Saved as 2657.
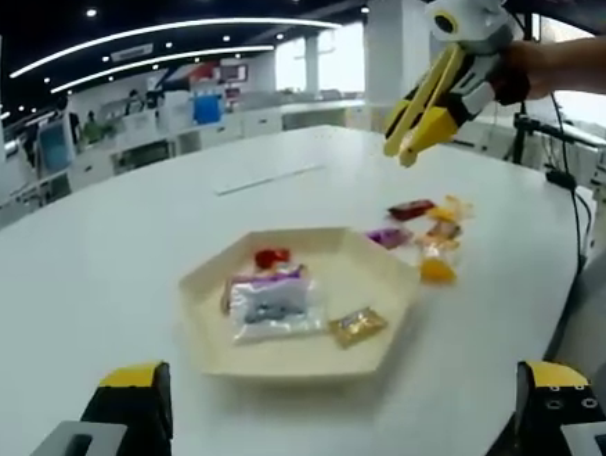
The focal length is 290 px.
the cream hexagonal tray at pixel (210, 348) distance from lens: 0.210 meters.
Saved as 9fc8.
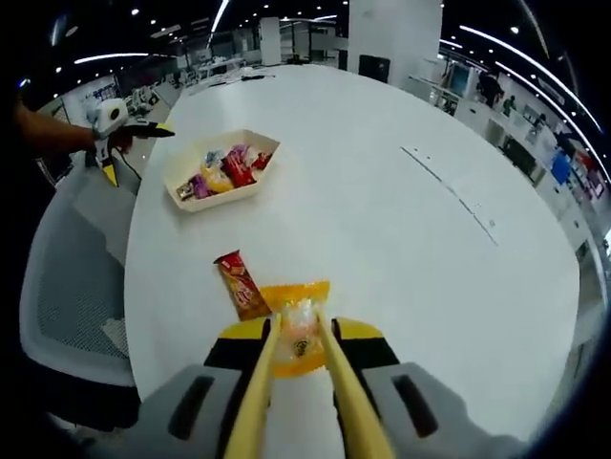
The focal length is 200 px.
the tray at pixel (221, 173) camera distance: 0.273 meters.
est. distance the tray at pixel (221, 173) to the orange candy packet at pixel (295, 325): 0.241 meters.
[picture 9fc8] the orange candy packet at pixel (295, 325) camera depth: 0.125 meters.
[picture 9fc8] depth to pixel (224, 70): 3.712 meters.
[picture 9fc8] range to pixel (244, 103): 0.591 meters.
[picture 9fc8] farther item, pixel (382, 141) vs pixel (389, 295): Pixel (382, 141).
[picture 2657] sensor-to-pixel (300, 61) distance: 5.520 meters.
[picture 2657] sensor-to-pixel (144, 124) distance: 2.038 meters.
